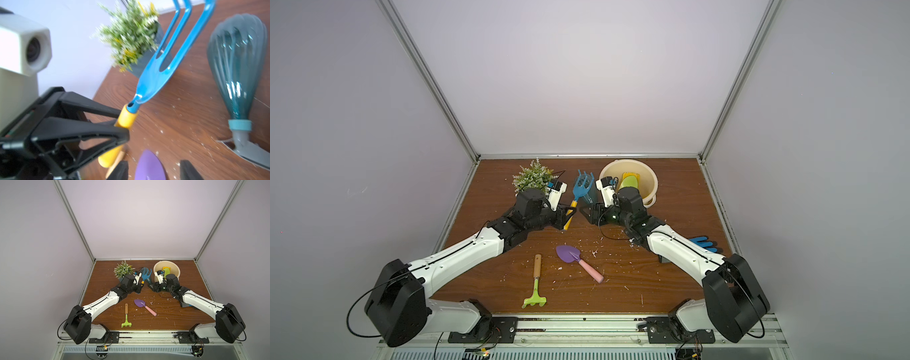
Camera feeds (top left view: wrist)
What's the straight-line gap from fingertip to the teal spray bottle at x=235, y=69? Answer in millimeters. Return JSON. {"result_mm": 195}
